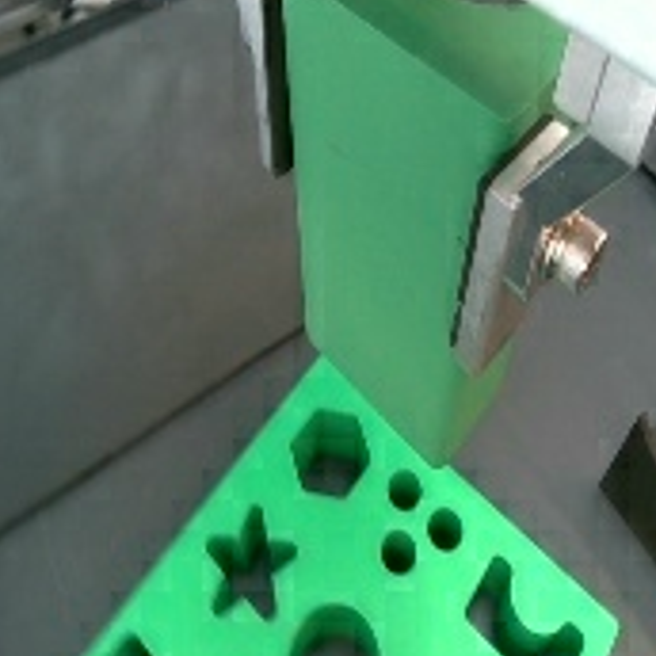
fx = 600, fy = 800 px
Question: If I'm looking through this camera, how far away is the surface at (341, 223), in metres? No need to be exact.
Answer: Approximately 0.17 m

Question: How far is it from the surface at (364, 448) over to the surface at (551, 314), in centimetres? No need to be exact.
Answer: Approximately 20 cm

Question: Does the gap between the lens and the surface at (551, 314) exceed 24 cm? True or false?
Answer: True

